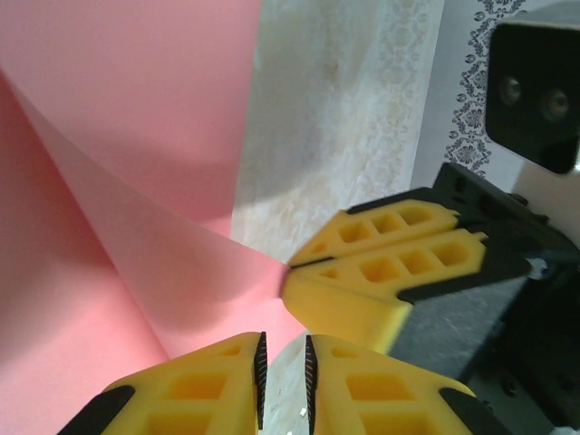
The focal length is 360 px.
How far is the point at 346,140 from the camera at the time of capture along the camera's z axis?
0.26 m

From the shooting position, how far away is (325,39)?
192 millimetres

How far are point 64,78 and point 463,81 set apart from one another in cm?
61.3

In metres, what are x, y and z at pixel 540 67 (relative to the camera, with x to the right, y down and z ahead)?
(0.076, -0.045, 0.104)

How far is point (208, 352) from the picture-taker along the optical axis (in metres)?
0.08

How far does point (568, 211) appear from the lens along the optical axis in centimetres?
12.1

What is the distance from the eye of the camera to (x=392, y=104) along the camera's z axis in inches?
14.05

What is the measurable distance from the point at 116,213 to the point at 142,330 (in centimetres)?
4.4

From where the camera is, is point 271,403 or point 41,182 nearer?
point 41,182

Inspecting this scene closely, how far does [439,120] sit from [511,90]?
0.52m

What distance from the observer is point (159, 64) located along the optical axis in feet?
0.33

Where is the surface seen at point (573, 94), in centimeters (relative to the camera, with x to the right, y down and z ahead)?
(8.1, -3.5, 9.8)

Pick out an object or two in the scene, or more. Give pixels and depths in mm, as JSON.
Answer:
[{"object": "sheet", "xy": [137, 136], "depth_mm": 100}]

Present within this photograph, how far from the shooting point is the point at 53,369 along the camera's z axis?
0.306 feet

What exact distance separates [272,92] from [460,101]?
521 millimetres

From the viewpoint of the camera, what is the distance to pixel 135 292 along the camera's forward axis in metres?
0.11

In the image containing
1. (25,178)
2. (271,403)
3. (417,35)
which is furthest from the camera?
(417,35)
